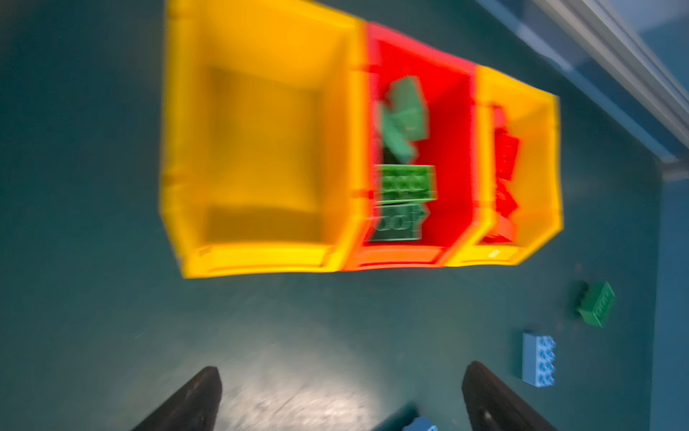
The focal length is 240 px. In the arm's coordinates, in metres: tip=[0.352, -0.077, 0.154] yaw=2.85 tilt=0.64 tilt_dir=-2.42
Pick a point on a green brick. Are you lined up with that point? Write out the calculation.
Green brick: at (407, 181)
Spot straight below the gripper: (282, 295)
Error right in the image ≈ 0.102 m
Error up in the image ≈ 0.098 m
Image right, in the arm's axes = (cos(yaw), sin(yaw)) = (cos(2.85), sin(2.85)) = (-0.958, 0.287)
Image up, in the arm's axes = (-sin(yaw), cos(yaw)) = (-0.287, -0.958)
Move = error right · image right + error up · image up = 0.102 · (-0.958, 0.287) + 0.098 · (-0.287, -0.958) = (-0.126, -0.065) m
Target = tip + move = (0.352, -0.077) + (-0.126, -0.065) = (0.226, -0.142) m
Length of the move = √((-0.126)² + (-0.065)²) = 0.142 m
Lined up (within 0.02 m)? 0.142 ≥ 0.02, so no
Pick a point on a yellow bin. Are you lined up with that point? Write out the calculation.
Yellow bin: at (529, 105)
Spot straight below the gripper: (282, 295)
Error right in the image ≈ 0.258 m
Error up in the image ≈ 0.189 m
Image right, in the arm's axes = (cos(yaw), sin(yaw)) = (cos(2.85), sin(2.85)) = (-0.958, 0.287)
Image up, in the arm's axes = (-sin(yaw), cos(yaw)) = (-0.287, -0.958)
Move = error right · image right + error up · image up = 0.258 · (-0.958, 0.287) + 0.189 · (-0.287, -0.958) = (-0.301, -0.107) m
Target = tip + move = (0.352, -0.077) + (-0.301, -0.107) = (0.051, -0.184) m
Length of the move = √((-0.301)² + (-0.107)²) = 0.319 m
Lined up (within 0.02 m)? 0.319 ≥ 0.02, so no
